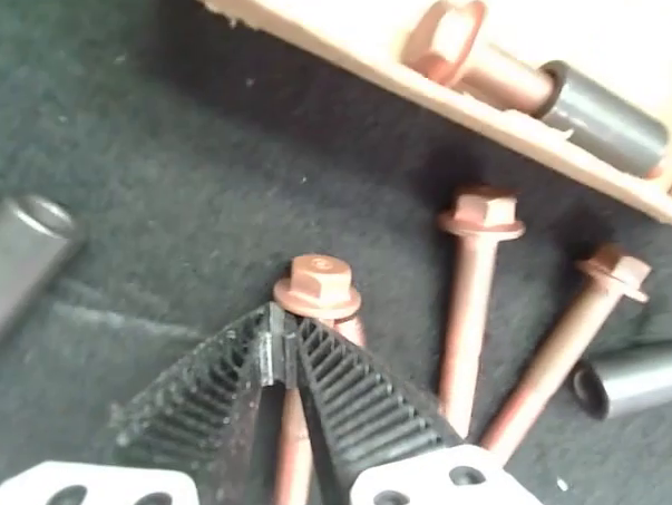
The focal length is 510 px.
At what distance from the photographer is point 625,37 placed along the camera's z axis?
122mm

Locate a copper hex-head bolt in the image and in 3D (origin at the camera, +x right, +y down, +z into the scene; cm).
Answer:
(317,288), at (-0.4, 0.8, 11.4)

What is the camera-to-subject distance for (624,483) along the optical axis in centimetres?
15.8

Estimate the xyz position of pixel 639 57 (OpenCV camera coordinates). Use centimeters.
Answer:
(7.3, -4.7, 12.4)

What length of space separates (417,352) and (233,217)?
0.059 m

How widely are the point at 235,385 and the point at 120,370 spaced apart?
35 millimetres

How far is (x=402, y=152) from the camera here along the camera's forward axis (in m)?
0.117

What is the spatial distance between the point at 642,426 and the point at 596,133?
3.74 inches

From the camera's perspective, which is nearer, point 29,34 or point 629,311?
point 29,34

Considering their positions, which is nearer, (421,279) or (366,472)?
(366,472)

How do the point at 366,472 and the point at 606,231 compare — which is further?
the point at 606,231

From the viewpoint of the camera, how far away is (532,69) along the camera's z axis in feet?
0.357

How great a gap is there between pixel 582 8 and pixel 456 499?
0.360 ft

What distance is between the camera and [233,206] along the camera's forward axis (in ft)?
0.373

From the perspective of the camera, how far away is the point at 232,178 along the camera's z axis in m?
0.112

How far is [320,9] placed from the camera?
0.352 feet

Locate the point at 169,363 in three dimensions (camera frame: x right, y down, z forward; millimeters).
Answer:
(-39, 26, 119)

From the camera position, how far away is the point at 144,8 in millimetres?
100
